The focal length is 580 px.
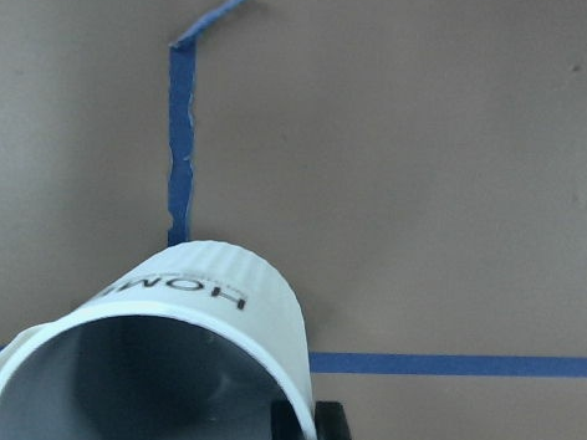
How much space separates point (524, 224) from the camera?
0.792 feet

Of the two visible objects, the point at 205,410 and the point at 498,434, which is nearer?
the point at 205,410

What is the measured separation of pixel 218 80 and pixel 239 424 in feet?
0.429

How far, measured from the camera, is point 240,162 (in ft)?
0.736

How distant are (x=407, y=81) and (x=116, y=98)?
0.360ft

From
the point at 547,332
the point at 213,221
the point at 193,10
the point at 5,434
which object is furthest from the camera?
the point at 547,332

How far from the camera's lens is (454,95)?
0.225 m

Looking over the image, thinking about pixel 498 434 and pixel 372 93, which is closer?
pixel 372 93

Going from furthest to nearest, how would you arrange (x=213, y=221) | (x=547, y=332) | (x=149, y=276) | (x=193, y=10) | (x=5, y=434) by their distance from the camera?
(x=547, y=332), (x=213, y=221), (x=193, y=10), (x=149, y=276), (x=5, y=434)

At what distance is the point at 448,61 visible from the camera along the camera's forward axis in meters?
0.222

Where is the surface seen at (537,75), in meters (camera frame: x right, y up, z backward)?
(0.093, 0.055, -0.226)

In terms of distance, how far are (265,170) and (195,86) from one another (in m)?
0.041

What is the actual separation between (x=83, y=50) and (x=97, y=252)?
7.8 centimetres

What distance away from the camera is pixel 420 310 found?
0.247m

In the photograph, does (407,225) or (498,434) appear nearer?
(407,225)

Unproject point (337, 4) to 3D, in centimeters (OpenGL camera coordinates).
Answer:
(1.6, 7.9, -21.3)

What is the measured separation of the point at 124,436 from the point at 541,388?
182 mm

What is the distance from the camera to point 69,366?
0.174 meters

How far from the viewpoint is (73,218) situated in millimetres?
224

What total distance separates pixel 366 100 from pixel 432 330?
0.335ft

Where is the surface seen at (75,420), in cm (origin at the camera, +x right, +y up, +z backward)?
(-6.7, -6.2, -17.3)

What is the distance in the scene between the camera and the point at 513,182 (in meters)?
0.236

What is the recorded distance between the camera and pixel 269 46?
21.4 centimetres
